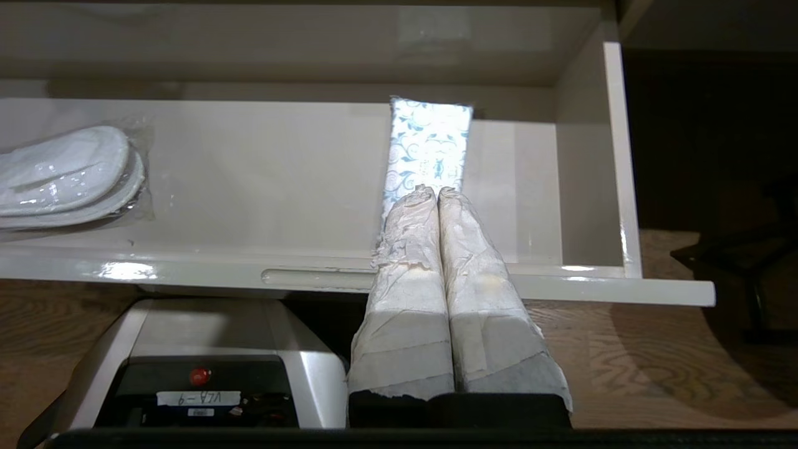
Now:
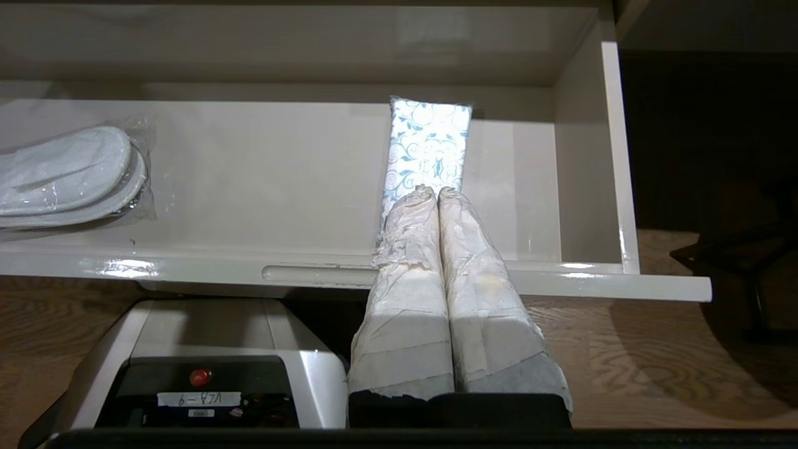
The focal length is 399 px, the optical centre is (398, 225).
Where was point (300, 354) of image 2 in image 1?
[300, 354]
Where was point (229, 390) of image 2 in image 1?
[229, 389]
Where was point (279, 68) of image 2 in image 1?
[278, 67]
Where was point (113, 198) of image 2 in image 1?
[111, 199]
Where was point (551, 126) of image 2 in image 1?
[552, 126]
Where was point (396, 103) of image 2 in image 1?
[397, 103]
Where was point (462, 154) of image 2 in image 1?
[463, 154]
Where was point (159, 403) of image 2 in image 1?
[159, 402]
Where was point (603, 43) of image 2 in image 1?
[606, 44]
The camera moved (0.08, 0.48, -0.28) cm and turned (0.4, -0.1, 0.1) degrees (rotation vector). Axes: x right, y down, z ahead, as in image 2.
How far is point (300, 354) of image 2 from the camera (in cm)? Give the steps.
Match in image 1: (300, 354)
Lens distortion: small
Corrected for the turn = (300, 354) rotated by (-0.4, 0.1, -0.1) degrees = (301, 357)
Parallax in y = 357 − 354 = 3 px, too small to triangulate
Depth by eye ≈ 63.1 cm
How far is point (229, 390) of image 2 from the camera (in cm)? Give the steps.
Match in image 1: (229, 389)
Lens distortion: small
Corrected for the turn = (229, 389) rotated by (-0.4, 0.1, -0.1) degrees = (230, 392)
Parallax in y = 392 − 390 = 2 px, too small to triangulate
Depth by eye ≈ 62.0 cm
